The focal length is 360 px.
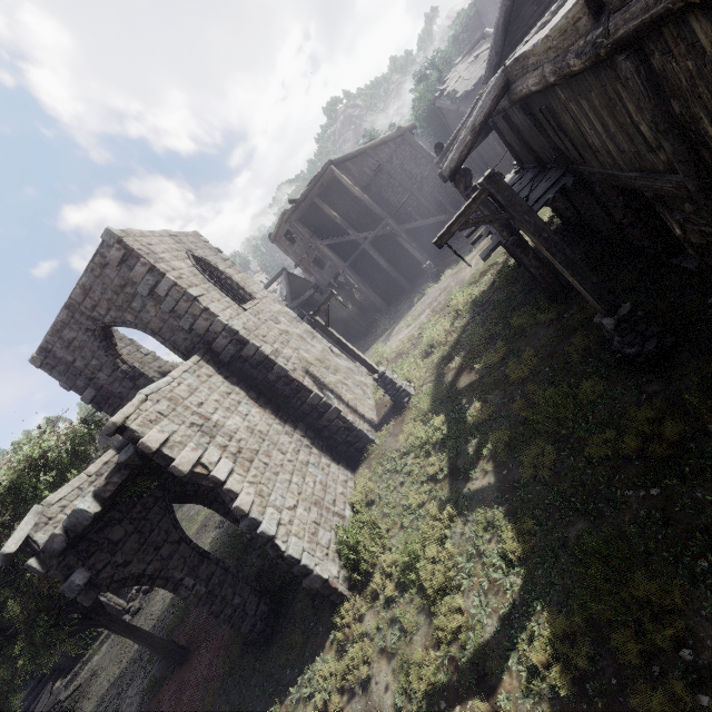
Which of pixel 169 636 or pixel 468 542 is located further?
pixel 169 636

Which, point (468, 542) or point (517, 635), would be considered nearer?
point (517, 635)

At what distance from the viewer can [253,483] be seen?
9.27 meters

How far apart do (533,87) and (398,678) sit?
11.9 meters

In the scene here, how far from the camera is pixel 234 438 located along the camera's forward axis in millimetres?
10016

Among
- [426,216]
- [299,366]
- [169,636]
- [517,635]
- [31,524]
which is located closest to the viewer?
[517,635]

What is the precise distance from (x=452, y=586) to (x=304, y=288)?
2899 centimetres

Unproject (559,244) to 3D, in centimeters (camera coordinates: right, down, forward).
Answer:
(364, -200, 638)

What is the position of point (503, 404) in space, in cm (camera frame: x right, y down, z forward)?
(399, 131, 964)

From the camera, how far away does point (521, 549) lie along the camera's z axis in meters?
6.26

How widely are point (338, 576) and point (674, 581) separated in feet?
22.6

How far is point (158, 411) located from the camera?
8.87m

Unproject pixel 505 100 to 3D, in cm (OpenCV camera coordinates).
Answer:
(384, -656, 914)

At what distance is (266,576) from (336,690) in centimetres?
552

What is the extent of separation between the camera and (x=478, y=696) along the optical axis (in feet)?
17.7

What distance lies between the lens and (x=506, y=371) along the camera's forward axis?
419 inches

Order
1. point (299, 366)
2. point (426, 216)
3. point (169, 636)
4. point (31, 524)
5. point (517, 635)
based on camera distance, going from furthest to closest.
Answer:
1. point (426, 216)
2. point (169, 636)
3. point (299, 366)
4. point (31, 524)
5. point (517, 635)

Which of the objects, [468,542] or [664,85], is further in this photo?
[468,542]

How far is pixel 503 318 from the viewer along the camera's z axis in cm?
1279

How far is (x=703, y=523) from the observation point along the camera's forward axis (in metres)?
4.66

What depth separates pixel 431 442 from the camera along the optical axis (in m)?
11.2

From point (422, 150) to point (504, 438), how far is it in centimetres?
2367

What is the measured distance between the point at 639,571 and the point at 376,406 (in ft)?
37.5
